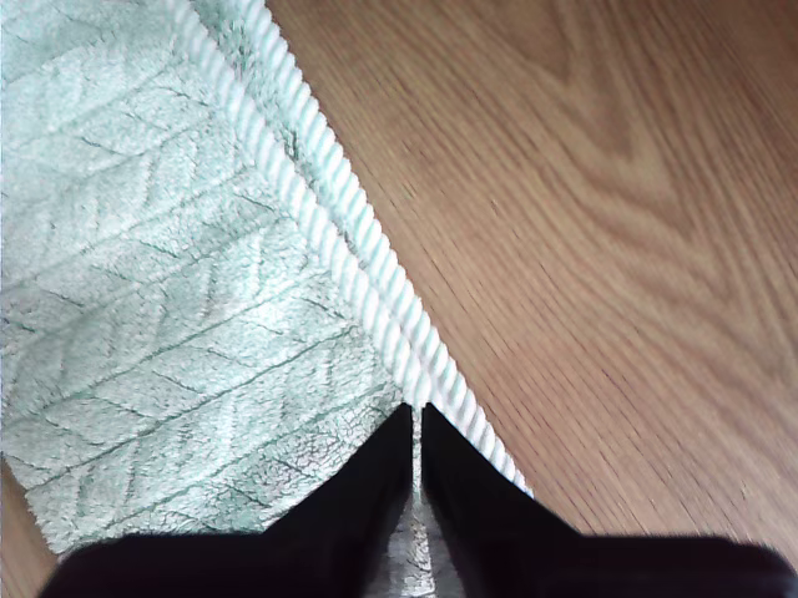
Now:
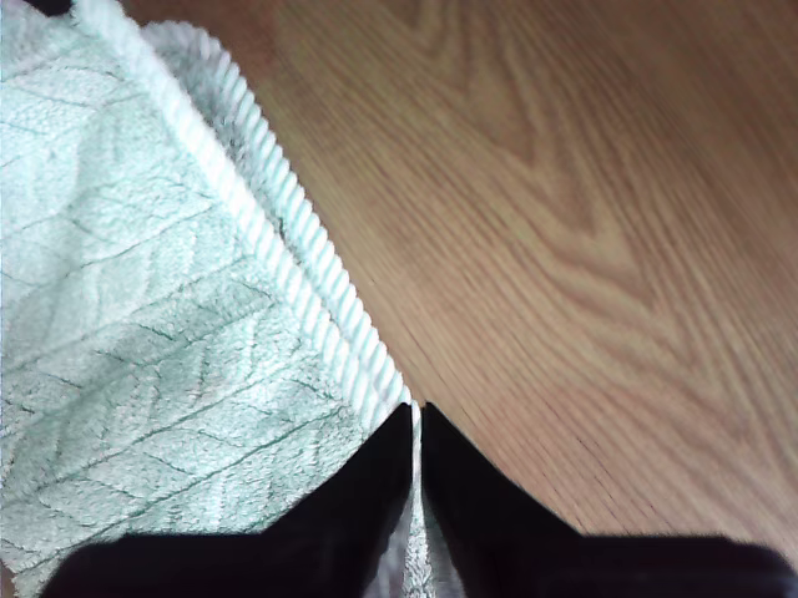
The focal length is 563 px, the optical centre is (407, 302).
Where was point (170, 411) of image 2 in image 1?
[178, 329]
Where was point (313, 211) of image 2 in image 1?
[328, 125]
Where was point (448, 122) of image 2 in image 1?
[477, 33]
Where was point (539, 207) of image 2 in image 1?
[573, 128]
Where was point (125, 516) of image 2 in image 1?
[134, 435]
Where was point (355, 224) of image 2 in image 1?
[375, 144]
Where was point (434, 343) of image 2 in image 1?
[456, 271]
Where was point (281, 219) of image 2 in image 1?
[294, 133]
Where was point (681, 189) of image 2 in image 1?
[726, 112]
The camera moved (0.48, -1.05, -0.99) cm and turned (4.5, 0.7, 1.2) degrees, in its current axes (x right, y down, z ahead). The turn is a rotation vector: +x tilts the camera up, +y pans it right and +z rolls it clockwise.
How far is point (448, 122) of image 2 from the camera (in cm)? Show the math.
Match in image 1: (477, 33)
Lens distortion: small
With the camera's turn undone = (477, 33) rotated by (-4.5, -0.7, -1.2) degrees = (463, 85)
Parallax in y = 85 - 122 = -37 px
Pixels from centre = 85 - 302 = -217 px
Depth = (focal length * move down - pixels from centre * move ahead) / parallax = (563 * (-1.05) - (-217) * (-0.99)) / (-37) = (-591.15 - 214.83) / (-37) = -805.98 / (-37) = 21.8 cm
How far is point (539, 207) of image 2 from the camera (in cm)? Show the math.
Match in image 1: (573, 128)
Lens distortion: small
With the camera's turn undone = (573, 128) rotated by (-4.5, -0.7, -1.2) degrees = (559, 173)
Parallax in y = 173 - 207 = -34 px
Pixels from centre = 173 - 302 = -129 px
Depth = (focal length * move down - pixels from centre * move ahead) / parallax = (563 * (-1.05) - (-129) * (-0.99)) / (-34) = (-591.15 - 127.71) / (-34) = -718.86 / (-34) = 21.1 cm
